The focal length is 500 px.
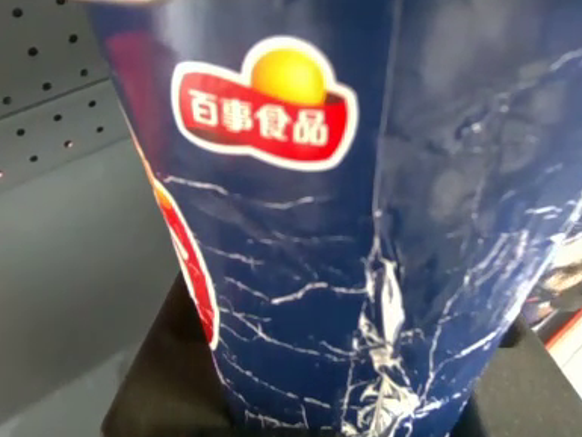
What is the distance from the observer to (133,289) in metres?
0.309

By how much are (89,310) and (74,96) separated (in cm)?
14.2

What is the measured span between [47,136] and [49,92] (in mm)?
33

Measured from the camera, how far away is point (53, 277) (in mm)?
308

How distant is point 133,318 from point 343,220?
27.9 centimetres

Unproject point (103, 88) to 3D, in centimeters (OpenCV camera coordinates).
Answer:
(-12.8, -8.8, 34.0)

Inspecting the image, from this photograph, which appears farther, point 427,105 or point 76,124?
point 76,124

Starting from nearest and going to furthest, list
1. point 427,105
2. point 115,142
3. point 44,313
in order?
1. point 427,105
2. point 44,313
3. point 115,142

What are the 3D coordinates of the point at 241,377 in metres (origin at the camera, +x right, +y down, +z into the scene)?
(-0.006, 0.020, 0.061)

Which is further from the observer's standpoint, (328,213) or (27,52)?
(27,52)

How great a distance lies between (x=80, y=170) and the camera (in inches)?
14.30

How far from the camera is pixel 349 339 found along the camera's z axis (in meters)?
0.052

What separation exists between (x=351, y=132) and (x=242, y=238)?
14 millimetres

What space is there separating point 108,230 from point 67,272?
39 millimetres

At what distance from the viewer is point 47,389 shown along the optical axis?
266 mm

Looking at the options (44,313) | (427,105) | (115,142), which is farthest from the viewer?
(115,142)

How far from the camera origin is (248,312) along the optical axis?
52mm

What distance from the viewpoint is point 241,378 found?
61mm

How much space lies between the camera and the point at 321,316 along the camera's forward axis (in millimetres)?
50

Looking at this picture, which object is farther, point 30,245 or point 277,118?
point 30,245

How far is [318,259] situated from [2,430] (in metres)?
0.275

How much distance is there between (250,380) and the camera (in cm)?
6.0

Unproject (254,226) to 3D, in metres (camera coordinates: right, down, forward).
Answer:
(-0.003, 0.001, 0.045)
